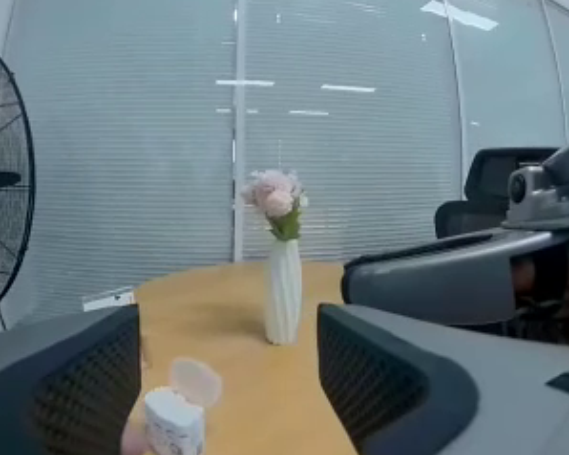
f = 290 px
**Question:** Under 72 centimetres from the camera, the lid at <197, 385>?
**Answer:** Yes

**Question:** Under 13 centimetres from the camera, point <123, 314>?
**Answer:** Yes

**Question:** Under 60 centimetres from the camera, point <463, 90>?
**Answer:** No

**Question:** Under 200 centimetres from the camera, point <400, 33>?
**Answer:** Yes

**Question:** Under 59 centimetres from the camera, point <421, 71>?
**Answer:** No

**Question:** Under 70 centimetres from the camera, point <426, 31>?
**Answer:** No

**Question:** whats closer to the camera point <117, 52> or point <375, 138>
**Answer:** point <117, 52>

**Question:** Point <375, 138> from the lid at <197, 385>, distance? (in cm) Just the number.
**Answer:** 116.6

